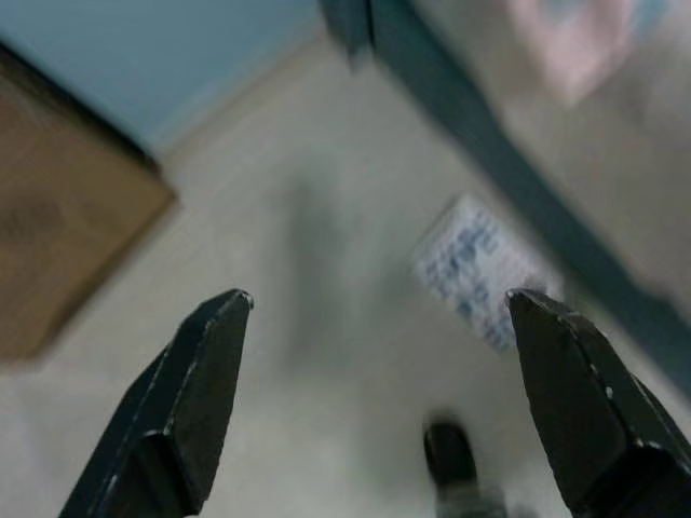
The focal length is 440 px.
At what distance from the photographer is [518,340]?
108 mm

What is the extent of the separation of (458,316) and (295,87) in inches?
20.76

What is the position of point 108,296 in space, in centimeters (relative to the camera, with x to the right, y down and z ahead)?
(-44.7, 7.3, 82.7)

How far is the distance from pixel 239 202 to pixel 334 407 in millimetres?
400

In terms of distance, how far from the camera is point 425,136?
800 millimetres

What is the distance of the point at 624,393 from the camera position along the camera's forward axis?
0.069 meters

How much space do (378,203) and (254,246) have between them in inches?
9.15

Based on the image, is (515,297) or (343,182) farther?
(343,182)

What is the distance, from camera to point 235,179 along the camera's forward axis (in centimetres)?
82.7

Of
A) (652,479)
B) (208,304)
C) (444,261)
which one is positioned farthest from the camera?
(444,261)

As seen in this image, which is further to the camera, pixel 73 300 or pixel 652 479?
pixel 73 300

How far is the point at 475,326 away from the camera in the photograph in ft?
2.234

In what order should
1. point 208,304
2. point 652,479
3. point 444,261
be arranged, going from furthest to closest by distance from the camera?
point 444,261
point 208,304
point 652,479

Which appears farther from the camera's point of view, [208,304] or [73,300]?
[73,300]

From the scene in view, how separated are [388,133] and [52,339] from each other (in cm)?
73.4

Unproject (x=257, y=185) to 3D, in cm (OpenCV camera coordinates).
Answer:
(-16.7, -13.3, 81.9)

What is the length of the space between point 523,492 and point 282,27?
84.7cm

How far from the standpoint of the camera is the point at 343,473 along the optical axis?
648 millimetres

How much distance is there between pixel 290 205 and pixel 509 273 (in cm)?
38.8

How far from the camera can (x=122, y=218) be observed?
76.8 centimetres

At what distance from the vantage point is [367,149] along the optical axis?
2.655ft

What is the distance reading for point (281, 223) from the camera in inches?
31.29

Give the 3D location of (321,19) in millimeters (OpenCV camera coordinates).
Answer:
(-52, -457, 853)
